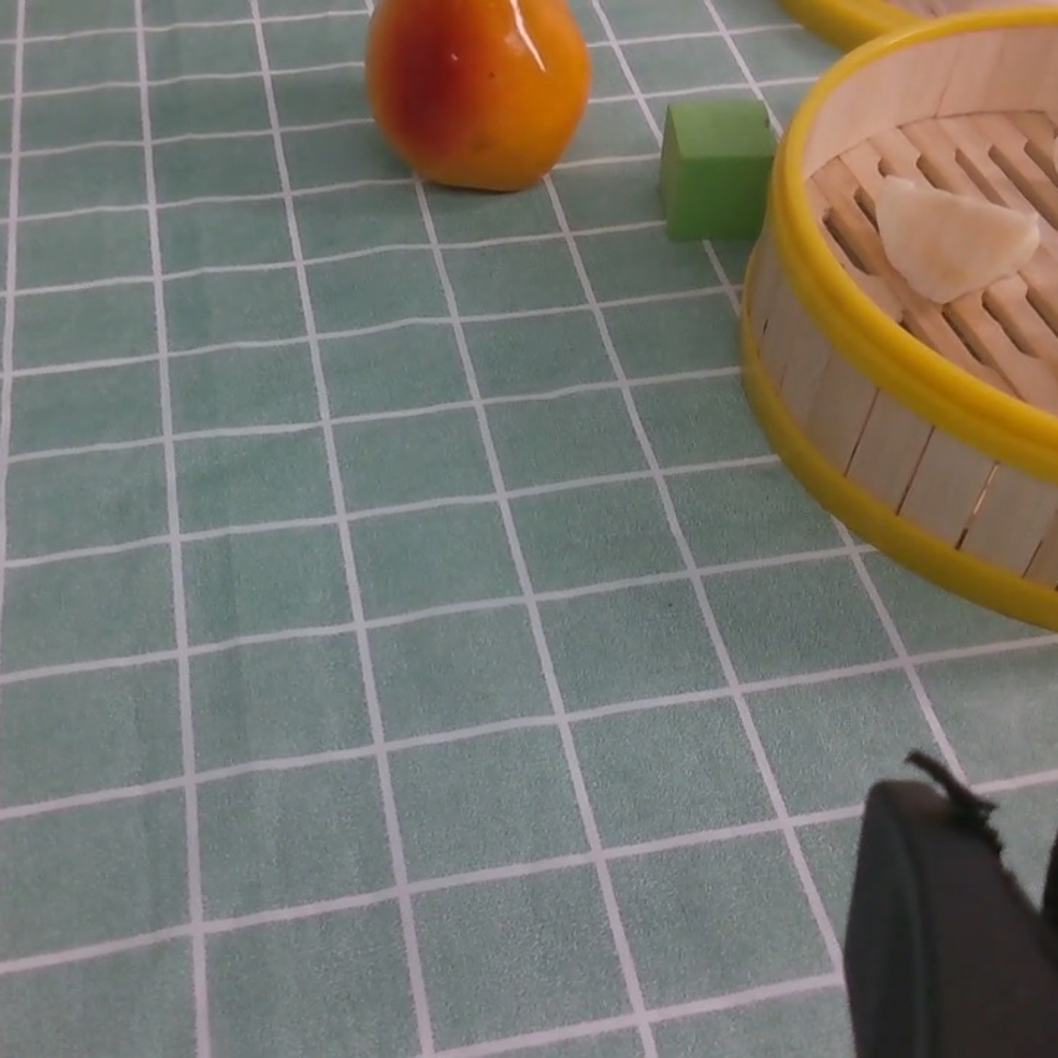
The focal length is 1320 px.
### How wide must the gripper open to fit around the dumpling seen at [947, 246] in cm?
approx. 5 centimetres

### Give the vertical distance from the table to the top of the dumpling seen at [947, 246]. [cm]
approx. 5 centimetres

